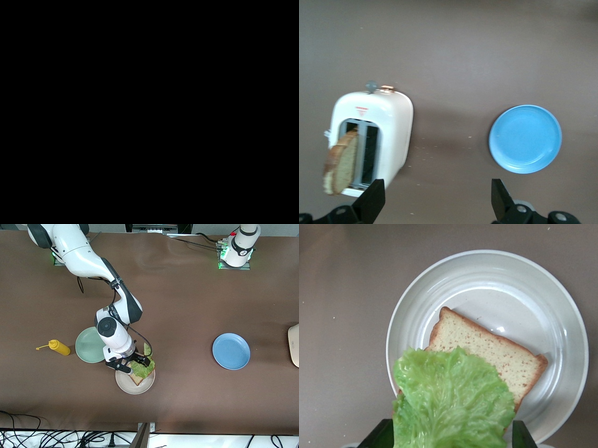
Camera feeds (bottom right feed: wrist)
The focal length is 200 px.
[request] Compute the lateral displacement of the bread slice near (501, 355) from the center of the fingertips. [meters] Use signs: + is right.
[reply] +0.04
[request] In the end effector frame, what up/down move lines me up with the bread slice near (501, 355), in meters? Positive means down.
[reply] -0.05
